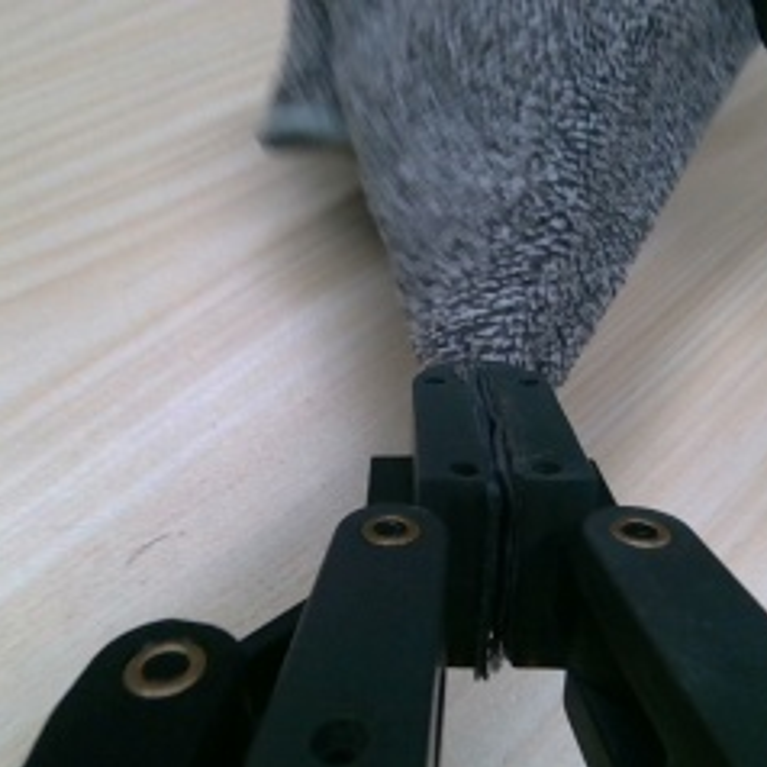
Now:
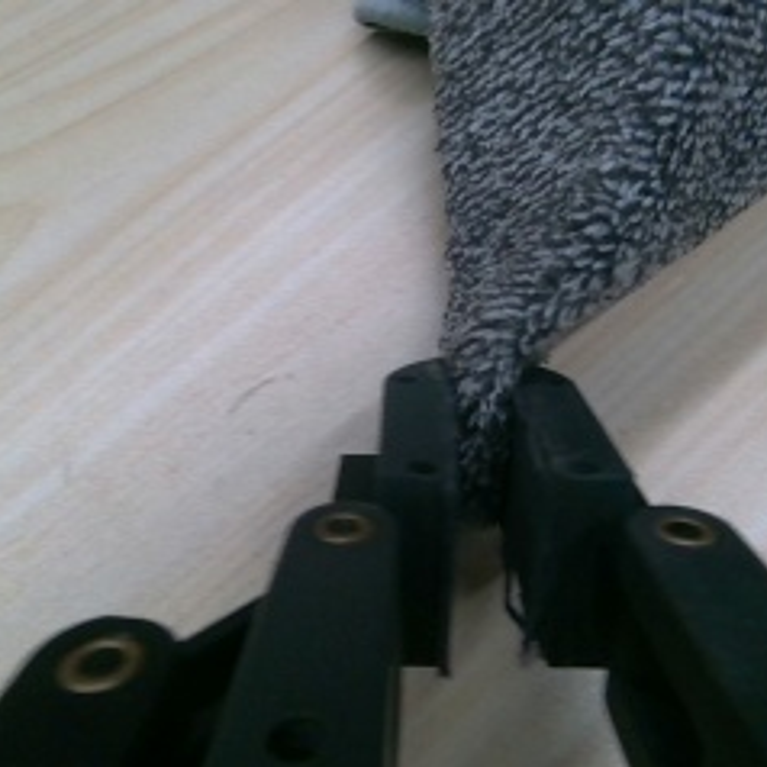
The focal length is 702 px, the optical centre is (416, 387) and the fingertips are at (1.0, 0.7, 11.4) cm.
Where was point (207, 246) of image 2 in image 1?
[118, 415]
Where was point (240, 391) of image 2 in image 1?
[137, 545]
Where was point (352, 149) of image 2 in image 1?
[251, 339]
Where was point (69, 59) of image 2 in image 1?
[9, 243]
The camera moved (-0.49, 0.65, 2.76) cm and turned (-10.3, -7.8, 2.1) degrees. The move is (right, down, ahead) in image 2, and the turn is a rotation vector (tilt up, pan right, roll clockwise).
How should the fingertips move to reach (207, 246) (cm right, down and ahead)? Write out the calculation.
In image 1: (118, 415)
Lens distortion: small
With the camera's turn undone = (118, 415) rotated by (10.3, 7.8, -2.1) degrees = (223, 298)
Disparity in y = 298 − 246 = 52 px
Pixels from centre = 298 − 387 = -89 px
Depth = (focal length × move down − pixels from centre × move ahead) / disparity = (702 × 0.65 − (-89) × 2.76) / 52 = (456.3 − (-245.64)) / 52 = 701.94 / 52 = 13.5 cm
Right of the camera = (x − centre x) × depth / focal length = (207 − 416) × 13.5 / 702 = -4.0 cm
Down from the camera = (y − centre y) × depth / focal length = (246 − 387) × 13.5 / 702 = -2.7 cm
From the fingertips = (right, down, depth) − fingertips = (-4.0, -2.7, 13.5) − (1.0, 0.7, 11.4) = (-5.0, -3.4, 2.1) cm
Would the fingertips close on that exact spot? no
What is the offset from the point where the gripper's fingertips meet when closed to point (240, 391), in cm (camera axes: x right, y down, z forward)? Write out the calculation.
In image 1: (137, 545)
Lens distortion: small
With the camera's turn undone = (137, 545) rotated by (10.3, 7.8, -2.1) degrees = (251, 420)
Disparity in y = 420 − 391 = 29 px
Pixels from centre = 420 − 387 = 33 px
Depth = (focal length × move down − pixels from centre × move ahead) / disparity = (702 × 0.65 − 33 × 2.76) / 29 = (456.3 − 91.08) / 29 = 365.22 / 29 = 12.6 cm
Right of the camera = (x − centre x) × depth / focal length = (240 − 416) × 12.6 / 702 = -3.2 cm
Down from the camera = (y − centre y) × depth / focal length = (391 − 387) × 12.6 / 702 = 0.1 cm
From the fingertips = (right, down, depth) − fingertips = (-3.2, 0.1, 12.6) − (1.0, 0.7, 11.4) = (-4.2, -0.6, 1.2) cm
Would the fingertips close on that exact spot? maybe
